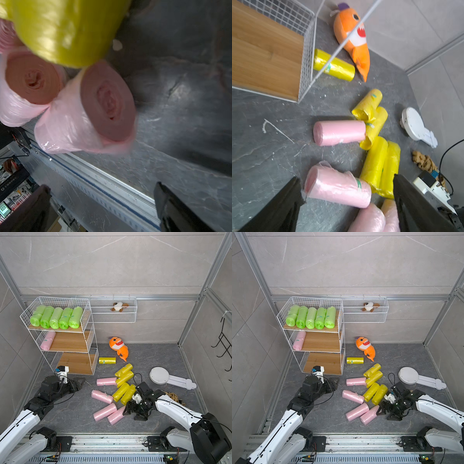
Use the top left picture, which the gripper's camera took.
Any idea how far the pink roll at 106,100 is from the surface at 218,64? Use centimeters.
6.0 cm
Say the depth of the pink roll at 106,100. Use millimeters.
84 mm
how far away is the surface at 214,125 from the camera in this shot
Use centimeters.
8.4 cm
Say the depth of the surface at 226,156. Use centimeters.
9.1 cm
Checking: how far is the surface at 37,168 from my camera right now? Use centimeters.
49.2 cm
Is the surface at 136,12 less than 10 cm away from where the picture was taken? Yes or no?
Yes
